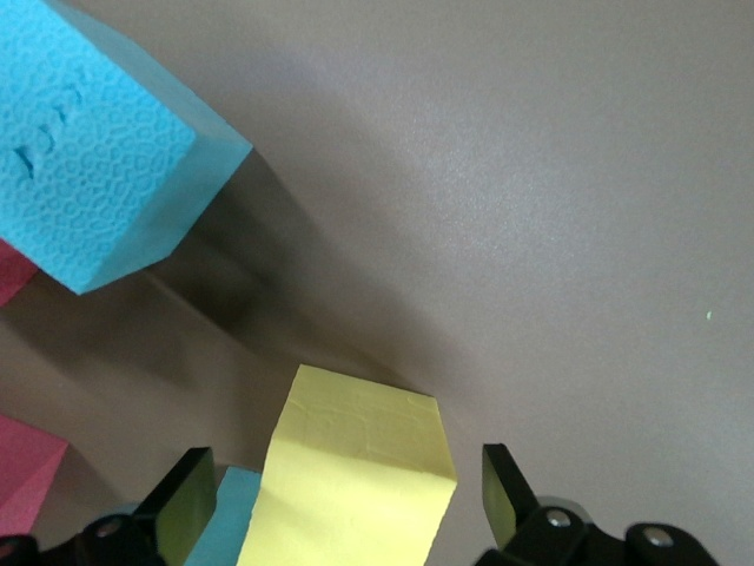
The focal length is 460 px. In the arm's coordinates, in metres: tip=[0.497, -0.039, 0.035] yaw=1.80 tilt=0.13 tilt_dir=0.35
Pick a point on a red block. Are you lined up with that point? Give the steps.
Red block: at (32, 453)
Spot straight below the gripper: (349, 450)
Gap right in the image ≈ -0.138 m
Gap up in the image ≈ -0.017 m
Image right, in the arm's axes = (cos(yaw), sin(yaw)) = (cos(1.80), sin(1.80)) = (-0.227, 0.974)
Image up, in the arm's axes = (-sin(yaw), cos(yaw)) = (-0.974, -0.227)
Move = gap right × image right + gap up × image up = -0.138 × (-0.227, 0.974) + (-0.017) × (-0.974, -0.227) = (0.048, -0.131) m
New position = tip + move = (0.497, -0.039) + (0.048, -0.131) = (0.545, -0.170) m
Length of the move = √(0.048² + (-0.131)²) = 0.140 m
Lined up (within 0.02 m)? 0.140 ≥ 0.02, so no
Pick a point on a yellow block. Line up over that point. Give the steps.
Yellow block: at (359, 480)
Spot straight below the gripper: (349, 450)
Gap right in the image ≈ 0.004 m
Gap up in the image ≈ 0.008 m (as if seen from straight overhead; perspective puts the point's pixel below the landing spot)
Image right, in the arm's axes = (cos(yaw), sin(yaw)) = (cos(1.80), sin(1.80)) = (-0.227, 0.974)
Image up, in the arm's axes = (-sin(yaw), cos(yaw)) = (-0.974, -0.227)
Move = gap right × image right + gap up × image up = 0.004 × (-0.227, 0.974) + 0.008 × (-0.974, -0.227) = (-0.009, 0.002) m
New position = tip + move = (0.497, -0.039) + (-0.009, 0.002) = (0.488, -0.037) m
Length of the move = √((-0.009)² + 0.002²) = 0.009 m
Lined up already (within 0.02 m)? 0.009 < 0.02, so yes
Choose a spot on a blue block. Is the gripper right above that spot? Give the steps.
Blue block: at (116, 158)
Spot straight below the gripper: (349, 450)
Gap right in the image ≈ -0.058 m
Gap up in the image ≈ 0.102 m
Image right, in the arm's axes = (cos(yaw), sin(yaw)) = (cos(1.80), sin(1.80)) = (-0.227, 0.974)
Image up, in the arm's axes = (-sin(yaw), cos(yaw)) = (-0.974, -0.227)
Move = gap right × image right + gap up × image up = -0.058 × (-0.227, 0.974) + 0.102 × (-0.974, -0.227) = (-0.086, -0.080) m
New position = tip + move = (0.497, -0.039) + (-0.086, -0.080) = (0.411, -0.119) m
Length of the move = √((-0.086)² + (-0.080)²) = 0.117 m
Lined up (within 0.02 m)? 0.117 ≥ 0.02, so no
